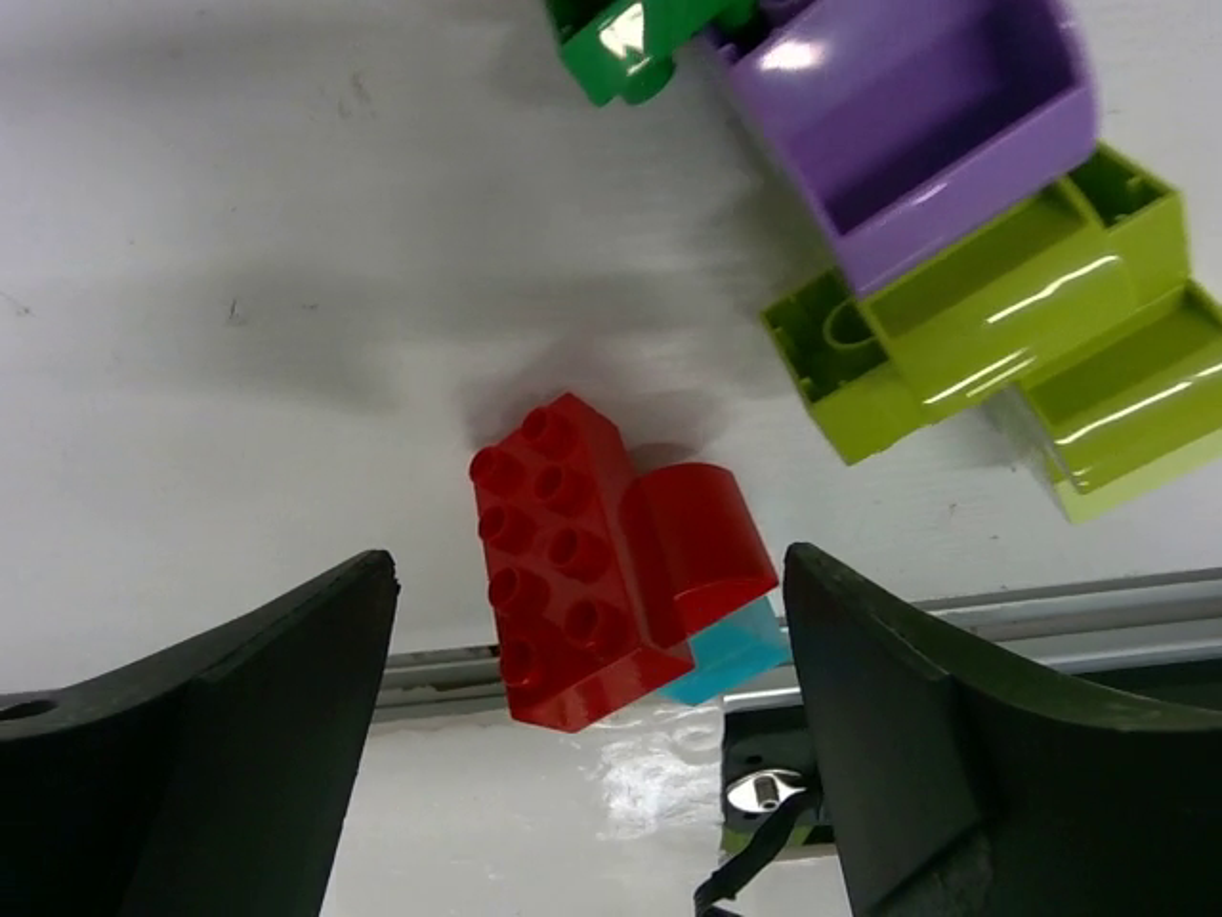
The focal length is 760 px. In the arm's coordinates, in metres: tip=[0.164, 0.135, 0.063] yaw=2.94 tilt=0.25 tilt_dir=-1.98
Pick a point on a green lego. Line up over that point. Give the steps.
Green lego: pixel (617, 46)
Where the gripper would land: (588, 561)
Gap right in the picture: about 0.007 m
Gap up in the picture: about 0.089 m
Picture right, in the arm's axes = (cos(yaw), sin(yaw)) = (cos(2.94), sin(2.94)) = (-0.980, 0.200)
Picture up, in the arm's axes = (-sin(yaw), cos(yaw)) = (-0.200, -0.980)
Move = gap right * picture right + gap up * picture up = 0.007 * (-0.980, 0.200) + 0.089 * (-0.200, -0.980) = (-0.025, -0.086) m
Goal = tip + move = (0.164, 0.135) + (-0.025, -0.086) = (0.139, 0.049) m
Distance to move = sqrt((-0.025)^2 + (-0.086)^2) = 0.090 m
Already lined up (within 0.02 m)? 0.090 >= 0.02, so no
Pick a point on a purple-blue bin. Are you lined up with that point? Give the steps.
Purple-blue bin: pixel (913, 115)
Where the gripper would land: (588, 561)
Gap right in the picture: about 0.043 m
Gap up in the picture: about 0.082 m
Picture right, in the arm's axes = (cos(yaw), sin(yaw)) = (cos(2.94), sin(2.94)) = (-0.980, 0.200)
Picture up, in the arm's axes = (-sin(yaw), cos(yaw)) = (-0.200, -0.980)
Move = gap right * picture right + gap up * picture up = 0.043 * (-0.980, 0.200) + 0.082 * (-0.200, -0.980) = (-0.059, -0.072) m
Goal = tip + move = (0.164, 0.135) + (-0.059, -0.072) = (0.105, 0.063) m
Distance to move = sqrt((-0.059)^2 + (-0.072)^2) = 0.093 m
Lined up (within 0.02 m)? 0.093 >= 0.02, so no
